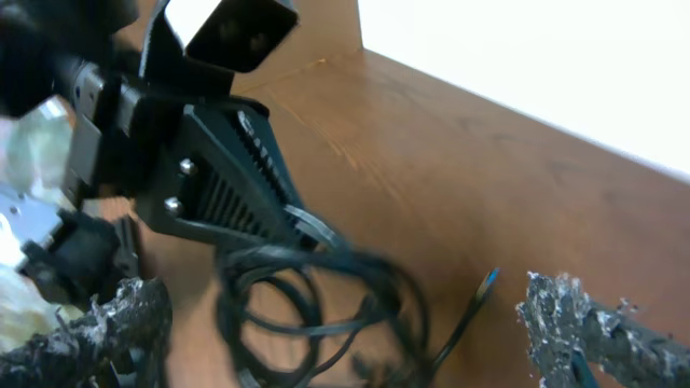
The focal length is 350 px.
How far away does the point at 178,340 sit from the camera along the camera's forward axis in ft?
1.494

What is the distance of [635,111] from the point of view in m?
0.518

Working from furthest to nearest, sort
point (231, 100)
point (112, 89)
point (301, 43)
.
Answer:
point (301, 43)
point (231, 100)
point (112, 89)

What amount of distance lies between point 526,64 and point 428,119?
0.202 meters

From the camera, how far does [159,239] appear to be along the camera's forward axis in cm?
60.3

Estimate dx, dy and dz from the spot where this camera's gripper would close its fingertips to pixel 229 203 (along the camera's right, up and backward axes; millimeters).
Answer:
(-52, 30, -67)

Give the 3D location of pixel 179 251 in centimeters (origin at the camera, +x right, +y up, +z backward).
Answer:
(-26.7, -9.8, -57.4)

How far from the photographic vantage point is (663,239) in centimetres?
43.6

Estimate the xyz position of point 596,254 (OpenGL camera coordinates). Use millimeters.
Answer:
(321, -79, -437)

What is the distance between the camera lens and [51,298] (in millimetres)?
361

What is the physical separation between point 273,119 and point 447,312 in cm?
61.5

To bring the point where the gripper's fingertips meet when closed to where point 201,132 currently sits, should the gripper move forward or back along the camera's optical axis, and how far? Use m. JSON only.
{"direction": "forward", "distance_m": 0.056}

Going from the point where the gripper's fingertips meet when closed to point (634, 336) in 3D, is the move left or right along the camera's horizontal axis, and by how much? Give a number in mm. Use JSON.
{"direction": "right", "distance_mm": 53}

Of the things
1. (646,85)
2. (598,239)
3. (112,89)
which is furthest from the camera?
(646,85)

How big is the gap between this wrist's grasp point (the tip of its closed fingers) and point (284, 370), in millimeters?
354

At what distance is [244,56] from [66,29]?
93 mm

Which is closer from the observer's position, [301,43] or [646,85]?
[646,85]

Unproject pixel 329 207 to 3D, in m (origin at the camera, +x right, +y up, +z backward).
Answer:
(-0.021, -0.025, -0.586)

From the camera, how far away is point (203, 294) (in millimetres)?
501

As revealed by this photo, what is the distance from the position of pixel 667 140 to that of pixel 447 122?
33.8cm

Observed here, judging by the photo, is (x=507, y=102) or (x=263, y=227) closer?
(x=263, y=227)

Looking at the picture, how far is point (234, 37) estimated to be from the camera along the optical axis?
6.06 inches

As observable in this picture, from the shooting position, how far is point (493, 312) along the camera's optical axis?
0.406 metres

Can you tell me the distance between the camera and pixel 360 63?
100.9 cm

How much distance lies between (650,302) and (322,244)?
1.408ft

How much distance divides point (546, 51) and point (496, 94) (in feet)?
0.458

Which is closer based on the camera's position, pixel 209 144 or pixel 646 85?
pixel 209 144
